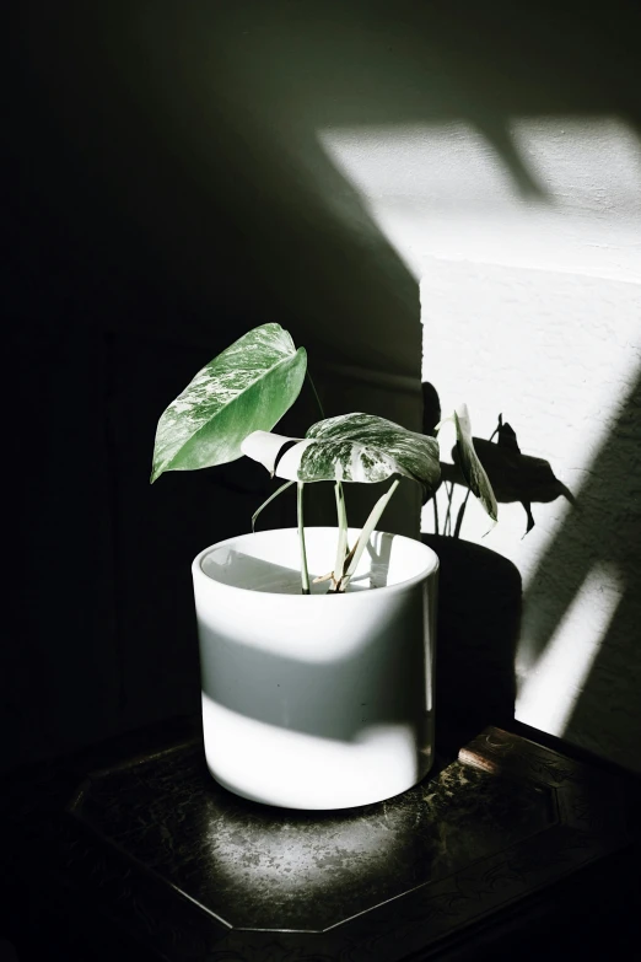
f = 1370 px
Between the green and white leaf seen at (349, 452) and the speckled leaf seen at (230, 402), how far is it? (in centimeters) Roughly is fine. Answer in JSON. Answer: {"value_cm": 14}
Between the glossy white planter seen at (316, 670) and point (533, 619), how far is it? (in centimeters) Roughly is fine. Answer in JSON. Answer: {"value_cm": 29}
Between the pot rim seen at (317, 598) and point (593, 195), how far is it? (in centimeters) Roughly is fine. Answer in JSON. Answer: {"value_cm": 35}
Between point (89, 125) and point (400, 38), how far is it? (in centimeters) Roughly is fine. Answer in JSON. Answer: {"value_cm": 33}
